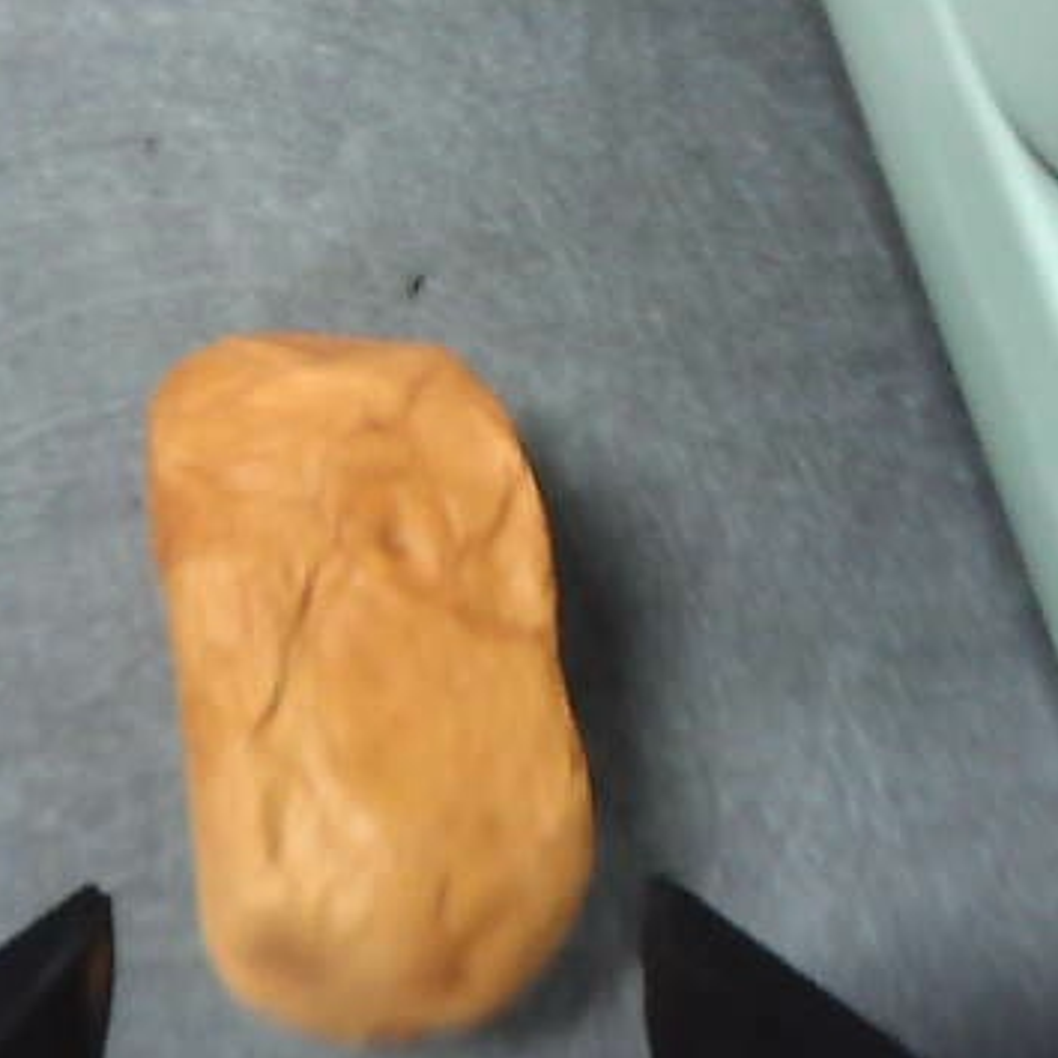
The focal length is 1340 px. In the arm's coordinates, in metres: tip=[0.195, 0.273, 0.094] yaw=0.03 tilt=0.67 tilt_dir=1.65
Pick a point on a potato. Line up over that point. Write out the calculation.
Potato: at (369, 676)
Going straight down, the gripper lands at: (388, 943)
Error right in the image ~ -0.002 m
Error up in the image ~ 0.029 m
Image right, in the arm's axes = (cos(yaw), sin(yaw)) = (cos(0.03), sin(0.03)) = (1.000, 0.030)
Image up, in the arm's axes = (-sin(yaw), cos(yaw)) = (-0.030, 1.000)
Move = error right * image right + error up * image up = -0.002 * (1.000, 0.030) + 0.029 * (-0.030, 1.000) = (-0.003, 0.029) m
Target = tip + move = (0.195, 0.273) + (-0.003, 0.029) = (0.192, 0.302) m
Length of the move = sqrt((-0.003)**2 + 0.029**2) = 0.029 m
Already lined up (within 0.02 m)? 0.029 >= 0.02, so no
